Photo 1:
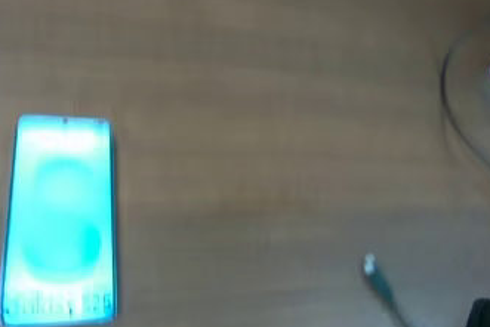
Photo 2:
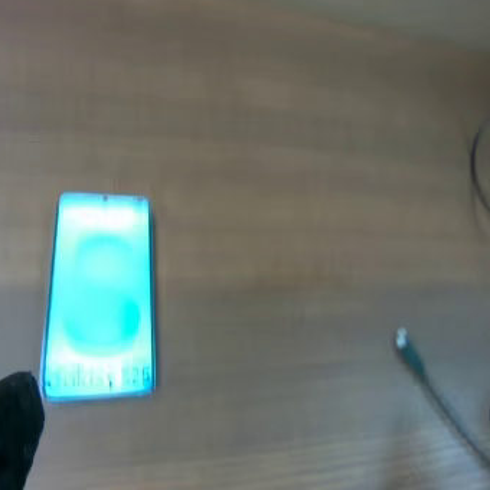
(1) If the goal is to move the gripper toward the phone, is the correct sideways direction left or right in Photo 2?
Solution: Left
